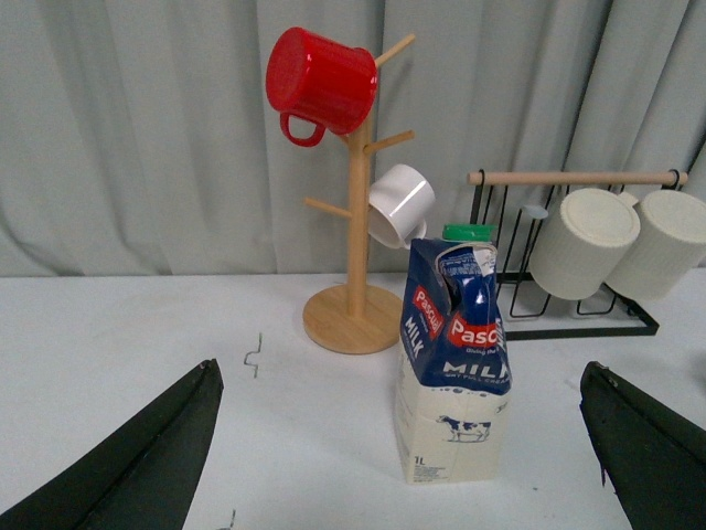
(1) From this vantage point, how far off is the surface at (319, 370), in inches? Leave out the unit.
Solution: 18.0
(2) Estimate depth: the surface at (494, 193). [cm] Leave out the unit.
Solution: 52.2
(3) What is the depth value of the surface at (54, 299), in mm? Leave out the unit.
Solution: 558
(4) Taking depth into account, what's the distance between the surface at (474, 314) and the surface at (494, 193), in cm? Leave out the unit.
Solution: 31.4
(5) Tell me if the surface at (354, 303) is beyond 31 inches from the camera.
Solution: no
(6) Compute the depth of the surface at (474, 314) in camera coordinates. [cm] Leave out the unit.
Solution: 24.8
